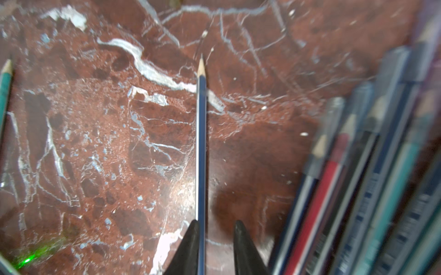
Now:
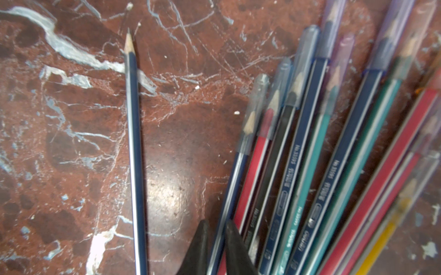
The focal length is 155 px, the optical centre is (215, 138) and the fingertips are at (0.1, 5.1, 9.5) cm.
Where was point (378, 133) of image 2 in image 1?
out of view
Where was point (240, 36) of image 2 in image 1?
[312, 58]
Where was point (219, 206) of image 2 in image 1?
[281, 225]
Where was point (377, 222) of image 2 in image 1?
out of view
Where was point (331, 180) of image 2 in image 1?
[418, 216]
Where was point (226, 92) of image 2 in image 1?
[293, 113]
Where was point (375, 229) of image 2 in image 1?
out of view
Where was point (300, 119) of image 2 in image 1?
[381, 146]
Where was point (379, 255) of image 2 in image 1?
out of view
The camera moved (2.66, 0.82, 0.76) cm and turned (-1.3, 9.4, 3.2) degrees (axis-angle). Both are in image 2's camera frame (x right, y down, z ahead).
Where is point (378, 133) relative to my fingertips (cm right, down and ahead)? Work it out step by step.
Same point in image 1: out of view, so can't triangulate
Depth by eye ≈ 9.9 cm
Right of the camera = (x - centre x) × depth / focal length = (378 - 215) × 9.9 / 155 = 10.4 cm
Down from the camera = (y - centre y) × depth / focal length = (133 - 138) × 9.9 / 155 = -0.3 cm
Offset = (right, down, depth) - fingertips = (10.4, -0.3, 9.9) - (0.1, 5.1, 9.5) = (10.3, -5.4, 0.4) cm
Is that point where the fingertips would close? no
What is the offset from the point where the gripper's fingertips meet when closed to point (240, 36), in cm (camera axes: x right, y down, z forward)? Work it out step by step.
Same point in image 1: (312, 58)
Lens distortion: small
Corrected for the turn = (312, 58) rotated by (1.3, -9.4, -3.2) degrees = (276, 56)
Shift in x = 276 - 240 = 36 px
Pixels from centre = 276 - 215 = 61 px
Depth = (focal length × move right - pixels from centre × move ahead) / shift = (155 × 2.66 - 61 × 0.76) / 36 = (412.3 - 46.36) / 36 = 365.94 / 36 = 10.2 cm
Right of the camera ≈ 1.7 cm
Down from the camera ≈ -6.3 cm
Offset = (right, down, depth) - fingertips = (1.7, -6.3, 10.2) - (0.1, 5.1, 9.5) = (1.6, -11.4, 0.7) cm
Is that point where the fingertips would close? no
